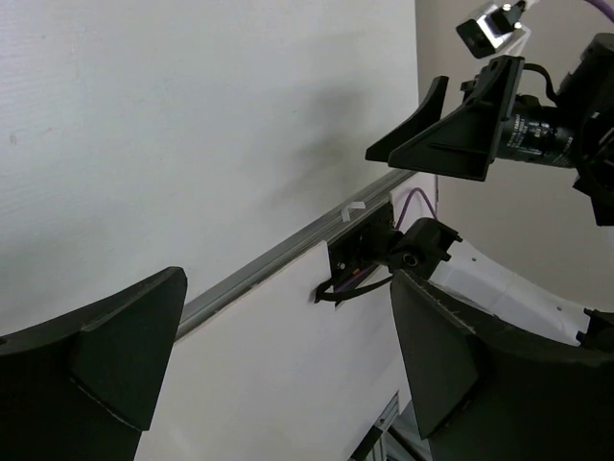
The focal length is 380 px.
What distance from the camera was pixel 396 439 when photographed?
927 mm

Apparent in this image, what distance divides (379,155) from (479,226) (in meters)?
0.500

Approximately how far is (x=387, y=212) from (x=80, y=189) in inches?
19.69

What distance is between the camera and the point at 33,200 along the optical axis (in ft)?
0.929

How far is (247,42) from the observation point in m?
0.400

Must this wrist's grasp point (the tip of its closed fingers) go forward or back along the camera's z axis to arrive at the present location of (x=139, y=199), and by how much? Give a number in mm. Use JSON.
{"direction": "forward", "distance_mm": 195}

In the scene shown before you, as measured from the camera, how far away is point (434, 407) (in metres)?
0.102

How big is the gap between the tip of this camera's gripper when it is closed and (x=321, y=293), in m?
0.430

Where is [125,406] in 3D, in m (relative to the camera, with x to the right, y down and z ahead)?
(-0.047, 0.047, 0.101)

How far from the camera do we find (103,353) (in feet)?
0.297

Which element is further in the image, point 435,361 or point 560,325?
point 560,325

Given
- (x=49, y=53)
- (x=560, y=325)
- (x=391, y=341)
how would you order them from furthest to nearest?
(x=391, y=341)
(x=560, y=325)
(x=49, y=53)

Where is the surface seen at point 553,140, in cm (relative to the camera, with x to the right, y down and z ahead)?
(23.5, -8.7, 34.5)

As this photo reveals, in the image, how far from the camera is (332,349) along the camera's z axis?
0.640m

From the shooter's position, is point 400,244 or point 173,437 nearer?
point 173,437

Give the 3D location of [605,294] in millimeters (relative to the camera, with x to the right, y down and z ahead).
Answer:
(575, 113, 699)

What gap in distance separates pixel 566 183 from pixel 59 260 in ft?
2.588

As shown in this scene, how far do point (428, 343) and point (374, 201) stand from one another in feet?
1.830

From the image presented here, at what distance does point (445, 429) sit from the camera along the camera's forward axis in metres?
0.094

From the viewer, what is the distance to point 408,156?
0.329m

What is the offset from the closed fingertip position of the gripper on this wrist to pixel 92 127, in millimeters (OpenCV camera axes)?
(-163, -104, 155)

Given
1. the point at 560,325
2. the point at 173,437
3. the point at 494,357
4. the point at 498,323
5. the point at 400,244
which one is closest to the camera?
the point at 494,357

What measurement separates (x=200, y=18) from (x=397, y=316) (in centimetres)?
34.6

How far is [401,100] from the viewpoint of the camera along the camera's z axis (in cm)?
66.3

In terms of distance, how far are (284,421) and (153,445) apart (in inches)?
8.94

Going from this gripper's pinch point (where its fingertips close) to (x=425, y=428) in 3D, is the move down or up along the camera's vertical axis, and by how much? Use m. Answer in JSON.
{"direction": "down", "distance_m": 0.040}

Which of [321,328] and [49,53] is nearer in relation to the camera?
[49,53]
